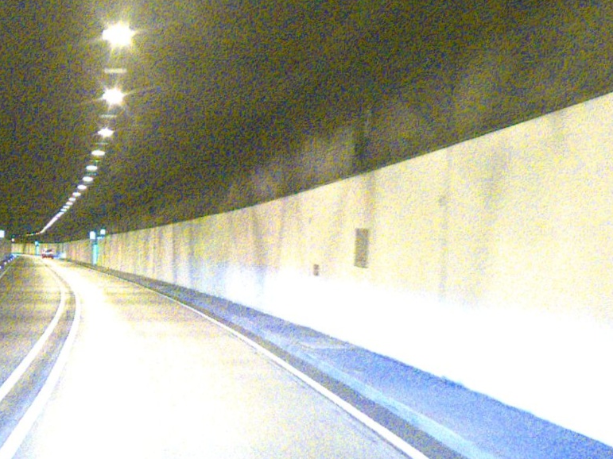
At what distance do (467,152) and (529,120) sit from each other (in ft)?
7.24

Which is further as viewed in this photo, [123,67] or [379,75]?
[123,67]

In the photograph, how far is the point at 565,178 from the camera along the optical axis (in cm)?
1138

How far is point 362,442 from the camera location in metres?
10.7

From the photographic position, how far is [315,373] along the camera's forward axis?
16823 mm

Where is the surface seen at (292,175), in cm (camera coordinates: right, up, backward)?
(-31, 114, -2836)

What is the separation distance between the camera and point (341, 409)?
12.9 m

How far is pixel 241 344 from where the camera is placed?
22.3 m

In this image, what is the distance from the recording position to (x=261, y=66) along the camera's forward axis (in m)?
23.9

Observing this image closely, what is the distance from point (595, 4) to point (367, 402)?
195 inches

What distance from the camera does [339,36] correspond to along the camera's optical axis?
2070 cm

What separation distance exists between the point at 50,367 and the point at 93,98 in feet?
45.1

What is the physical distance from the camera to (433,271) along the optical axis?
15923 millimetres

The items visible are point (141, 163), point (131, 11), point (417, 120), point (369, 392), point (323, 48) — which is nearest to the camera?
point (369, 392)

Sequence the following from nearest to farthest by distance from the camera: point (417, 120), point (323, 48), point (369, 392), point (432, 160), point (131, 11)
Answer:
point (369, 392) < point (432, 160) < point (417, 120) < point (131, 11) < point (323, 48)

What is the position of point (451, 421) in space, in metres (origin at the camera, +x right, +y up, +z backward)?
(1.25, -1.59, -11.26)

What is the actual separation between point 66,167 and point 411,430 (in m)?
43.7

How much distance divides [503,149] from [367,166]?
7.30 metres

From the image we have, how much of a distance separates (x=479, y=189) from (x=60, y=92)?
53.6ft

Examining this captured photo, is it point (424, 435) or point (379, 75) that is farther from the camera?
point (379, 75)

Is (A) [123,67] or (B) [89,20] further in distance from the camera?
(A) [123,67]

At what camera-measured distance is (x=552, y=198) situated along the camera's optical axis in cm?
1165

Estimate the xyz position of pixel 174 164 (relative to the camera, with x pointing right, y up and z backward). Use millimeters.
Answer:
(-5314, 2475, -51358)
